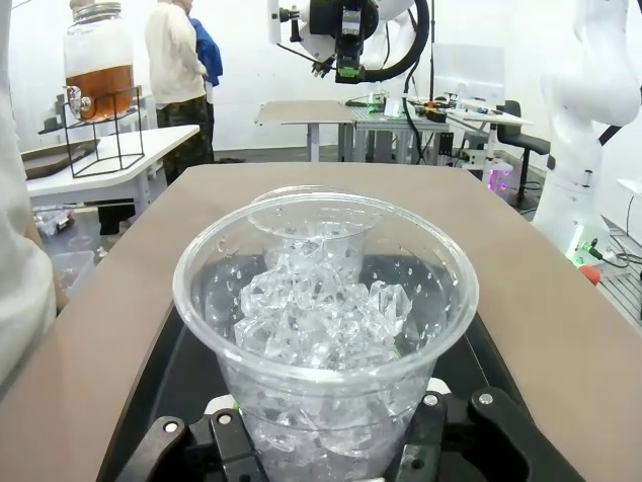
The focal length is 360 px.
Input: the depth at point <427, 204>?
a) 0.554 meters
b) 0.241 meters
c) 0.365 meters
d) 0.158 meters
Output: a
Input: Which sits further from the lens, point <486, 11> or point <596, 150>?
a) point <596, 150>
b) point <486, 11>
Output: b
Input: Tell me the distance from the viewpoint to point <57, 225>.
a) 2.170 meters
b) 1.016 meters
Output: a
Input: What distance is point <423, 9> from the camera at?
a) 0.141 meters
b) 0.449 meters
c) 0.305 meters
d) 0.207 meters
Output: b
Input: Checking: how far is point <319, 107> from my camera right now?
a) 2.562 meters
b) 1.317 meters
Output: a
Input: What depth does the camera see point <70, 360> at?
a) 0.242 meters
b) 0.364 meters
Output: a
